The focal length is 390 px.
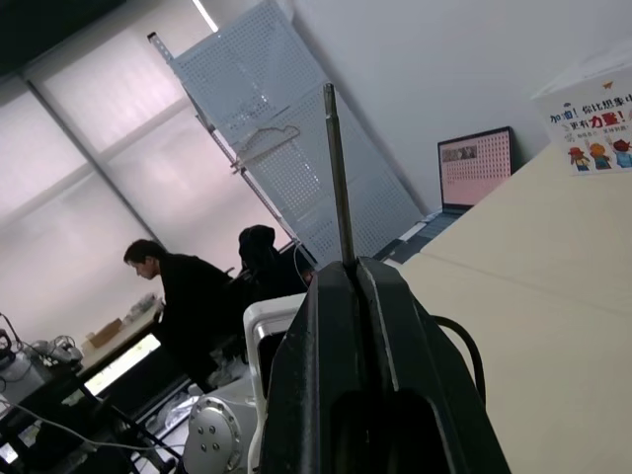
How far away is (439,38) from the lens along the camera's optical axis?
918mm

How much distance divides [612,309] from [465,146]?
2.514ft

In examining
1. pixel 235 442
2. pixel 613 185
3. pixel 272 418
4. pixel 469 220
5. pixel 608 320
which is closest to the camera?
pixel 272 418

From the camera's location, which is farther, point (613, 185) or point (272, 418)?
point (613, 185)

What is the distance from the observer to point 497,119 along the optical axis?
36.06 inches

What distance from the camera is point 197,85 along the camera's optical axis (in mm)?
1480

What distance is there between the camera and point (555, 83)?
0.59 meters

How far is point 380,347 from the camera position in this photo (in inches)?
2.56

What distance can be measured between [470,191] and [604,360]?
0.79m

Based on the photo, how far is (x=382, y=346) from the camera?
65 millimetres

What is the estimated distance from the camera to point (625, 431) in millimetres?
273

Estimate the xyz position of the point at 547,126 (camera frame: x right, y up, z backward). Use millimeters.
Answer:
(375, 174, -609)

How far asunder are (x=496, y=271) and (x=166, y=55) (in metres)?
1.42

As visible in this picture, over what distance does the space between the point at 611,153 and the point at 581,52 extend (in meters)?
0.23

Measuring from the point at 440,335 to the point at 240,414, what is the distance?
0.787 feet

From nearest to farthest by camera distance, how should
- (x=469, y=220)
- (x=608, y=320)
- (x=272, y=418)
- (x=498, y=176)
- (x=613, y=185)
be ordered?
(x=272, y=418) → (x=608, y=320) → (x=613, y=185) → (x=469, y=220) → (x=498, y=176)

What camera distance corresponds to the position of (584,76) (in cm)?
52.9

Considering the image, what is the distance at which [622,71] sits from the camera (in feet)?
1.54

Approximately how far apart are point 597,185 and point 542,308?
0.26 m

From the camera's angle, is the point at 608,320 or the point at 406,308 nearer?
the point at 406,308

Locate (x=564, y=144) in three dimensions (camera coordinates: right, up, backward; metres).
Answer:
(0.394, 0.143, -0.596)

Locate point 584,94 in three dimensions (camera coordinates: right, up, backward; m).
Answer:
(0.374, 0.195, -0.525)

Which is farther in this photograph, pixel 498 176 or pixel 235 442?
pixel 498 176
